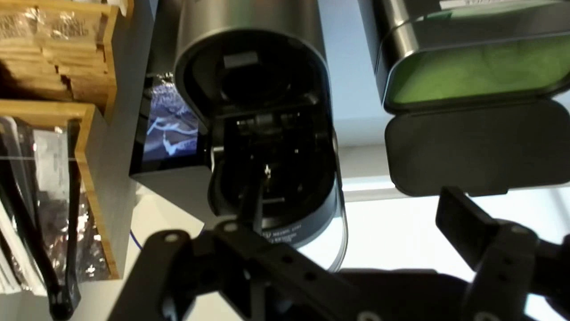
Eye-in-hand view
> In three-dimensional space, how far apart are the lit screen at (x=171, y=129) and point (x=487, y=284) (centimeters)? Roughly is fine.
31
> which of the lit screen at (x=171, y=129) and point (x=496, y=302) does the camera see from farther away
lit screen at (x=171, y=129)
> Where along the depth axis is the brew chamber at (x=256, y=84), counting from the camera (centimeters)? Roughly is fine.
27
> which one is more distant point (x=422, y=285) or point (x=136, y=210)
point (x=136, y=210)
